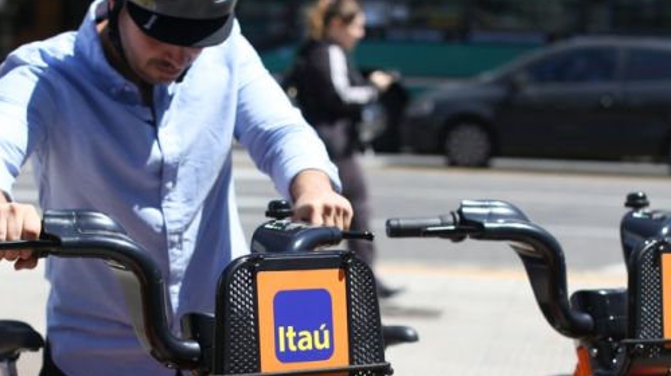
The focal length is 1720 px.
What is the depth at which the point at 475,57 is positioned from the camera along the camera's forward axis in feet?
76.4

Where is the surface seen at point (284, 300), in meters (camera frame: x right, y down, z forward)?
(-0.08, 0.18, 2.81)

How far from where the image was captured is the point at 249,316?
2.78 m

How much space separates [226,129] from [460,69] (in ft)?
65.8

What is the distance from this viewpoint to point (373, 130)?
10.7 m

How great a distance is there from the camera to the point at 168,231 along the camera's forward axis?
10.9ft

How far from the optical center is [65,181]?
3368 millimetres

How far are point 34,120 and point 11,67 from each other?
0.42 feet

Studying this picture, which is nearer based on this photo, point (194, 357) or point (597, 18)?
point (194, 357)

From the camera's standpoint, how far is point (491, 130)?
789 inches

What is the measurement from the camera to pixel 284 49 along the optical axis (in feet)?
76.6

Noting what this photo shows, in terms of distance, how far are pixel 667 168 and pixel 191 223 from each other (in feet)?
60.1

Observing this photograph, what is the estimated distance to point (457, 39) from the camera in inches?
918

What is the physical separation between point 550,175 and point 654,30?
4994 millimetres

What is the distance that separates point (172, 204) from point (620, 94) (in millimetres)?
16842

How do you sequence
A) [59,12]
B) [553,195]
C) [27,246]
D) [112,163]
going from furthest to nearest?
[59,12] → [553,195] → [112,163] → [27,246]

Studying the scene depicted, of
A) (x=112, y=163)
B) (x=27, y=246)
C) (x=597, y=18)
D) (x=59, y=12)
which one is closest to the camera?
(x=27, y=246)

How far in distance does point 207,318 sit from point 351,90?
237 inches

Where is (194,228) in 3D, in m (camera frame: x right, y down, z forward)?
(-0.28, 0.08, 3.39)

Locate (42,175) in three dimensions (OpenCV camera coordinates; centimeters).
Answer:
(-59, -3, 346)

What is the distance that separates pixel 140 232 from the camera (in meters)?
3.34

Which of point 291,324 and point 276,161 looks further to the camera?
point 276,161
